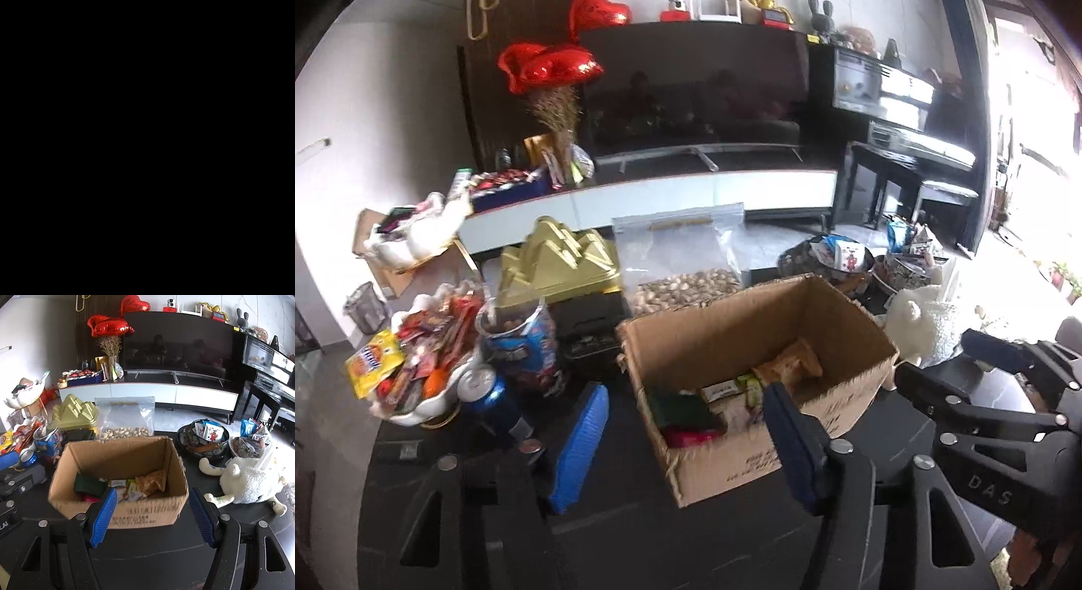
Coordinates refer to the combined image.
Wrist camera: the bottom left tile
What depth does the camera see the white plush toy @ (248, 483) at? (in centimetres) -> 27.0 centimetres
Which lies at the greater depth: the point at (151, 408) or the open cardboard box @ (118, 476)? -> the point at (151, 408)
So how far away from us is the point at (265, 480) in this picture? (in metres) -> 0.264 metres
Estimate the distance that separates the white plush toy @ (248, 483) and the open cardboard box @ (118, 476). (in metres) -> 0.343 metres
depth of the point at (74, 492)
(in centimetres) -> 28.5 centimetres
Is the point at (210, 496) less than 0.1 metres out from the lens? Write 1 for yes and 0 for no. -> 0
